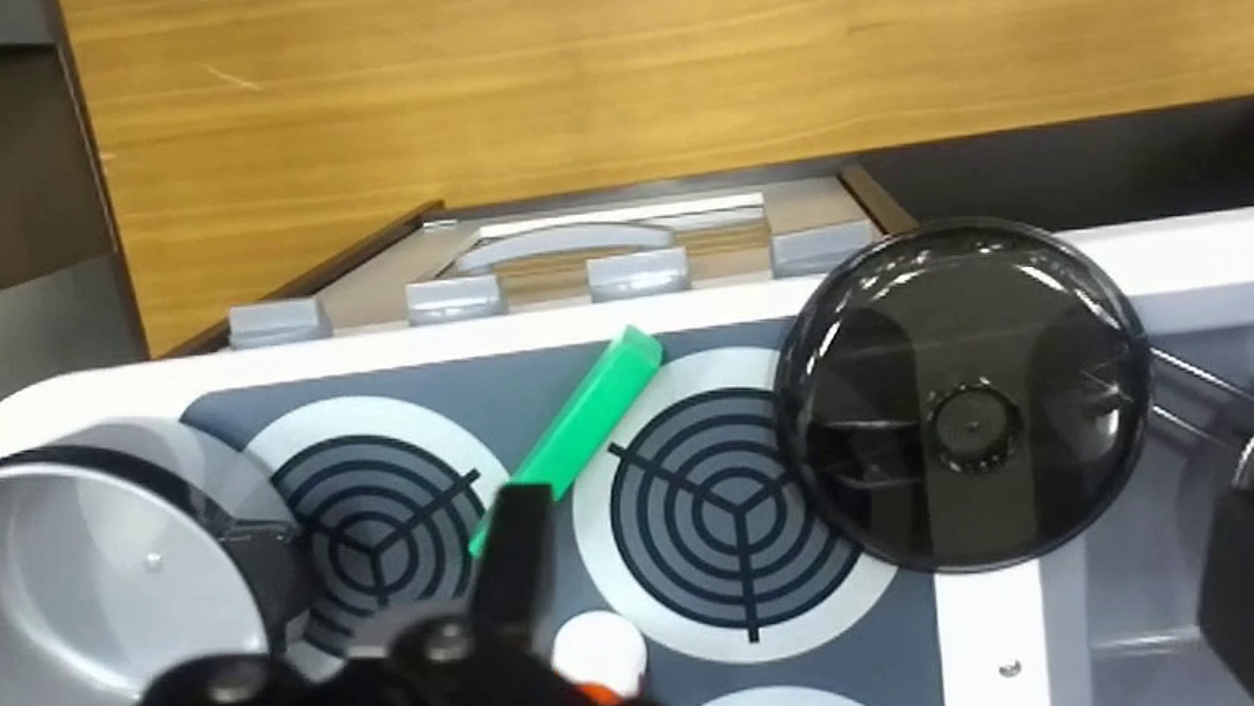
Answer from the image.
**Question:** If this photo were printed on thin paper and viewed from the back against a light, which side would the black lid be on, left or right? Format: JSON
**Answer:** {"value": "left"}

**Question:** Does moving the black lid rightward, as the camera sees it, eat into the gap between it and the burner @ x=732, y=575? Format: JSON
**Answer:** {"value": "no"}

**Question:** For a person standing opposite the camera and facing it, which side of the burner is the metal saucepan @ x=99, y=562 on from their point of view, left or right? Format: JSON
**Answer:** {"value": "right"}

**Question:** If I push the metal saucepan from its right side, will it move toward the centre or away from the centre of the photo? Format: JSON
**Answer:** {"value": "away from the centre"}

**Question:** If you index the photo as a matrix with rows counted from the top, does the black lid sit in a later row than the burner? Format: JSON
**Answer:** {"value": "no"}

